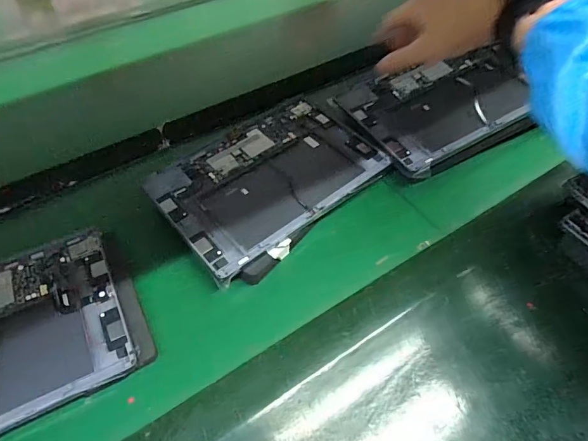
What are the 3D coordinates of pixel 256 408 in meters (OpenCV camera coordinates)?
(-0.032, 0.155, 0.329)

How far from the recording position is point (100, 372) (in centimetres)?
33.2

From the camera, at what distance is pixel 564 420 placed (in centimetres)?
34.9

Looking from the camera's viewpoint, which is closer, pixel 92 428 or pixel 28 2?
pixel 92 428

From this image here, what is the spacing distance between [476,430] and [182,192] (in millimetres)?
355

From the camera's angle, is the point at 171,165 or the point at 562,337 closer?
the point at 562,337

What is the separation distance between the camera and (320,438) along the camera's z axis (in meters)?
0.325

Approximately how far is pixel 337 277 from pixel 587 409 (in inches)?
9.40

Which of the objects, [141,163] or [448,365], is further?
[141,163]

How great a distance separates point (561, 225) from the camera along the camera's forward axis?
454 mm

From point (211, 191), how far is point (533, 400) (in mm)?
363

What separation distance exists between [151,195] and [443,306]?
322 mm

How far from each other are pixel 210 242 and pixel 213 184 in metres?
0.082

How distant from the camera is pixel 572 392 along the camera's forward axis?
0.363m

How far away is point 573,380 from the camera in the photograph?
370 mm

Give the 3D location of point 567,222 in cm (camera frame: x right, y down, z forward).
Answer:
(29.4, 0.2, 45.4)

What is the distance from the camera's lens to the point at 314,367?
1.169ft

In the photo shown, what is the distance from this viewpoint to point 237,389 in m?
0.333

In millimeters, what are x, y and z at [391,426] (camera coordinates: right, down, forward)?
(79, 169, 335)

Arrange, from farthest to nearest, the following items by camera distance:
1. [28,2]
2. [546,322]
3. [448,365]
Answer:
[28,2] > [546,322] > [448,365]

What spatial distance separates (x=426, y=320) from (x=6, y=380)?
379mm

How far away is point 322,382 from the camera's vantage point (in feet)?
1.148

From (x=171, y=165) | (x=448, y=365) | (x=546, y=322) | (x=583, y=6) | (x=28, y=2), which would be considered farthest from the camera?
(x=28, y=2)
